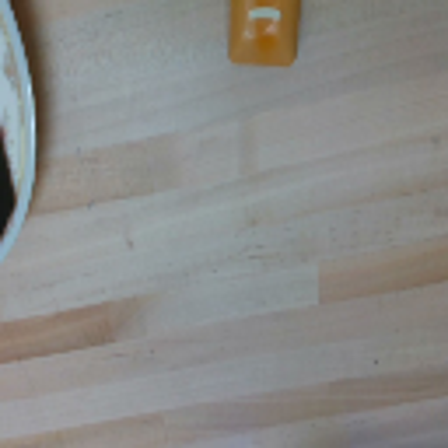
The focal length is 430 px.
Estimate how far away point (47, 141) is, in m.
0.33
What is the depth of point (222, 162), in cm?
33.4
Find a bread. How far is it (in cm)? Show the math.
Position in the image: (264, 29)
Edges: (229, 33), (295, 33)
Span in pixels = 295 - 229 = 66 px
Real span: about 4.4 cm
Depth = focal length * real span / span in pixels = 430 * 4.4 / 66 = 28.7 cm
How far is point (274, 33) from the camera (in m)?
0.28
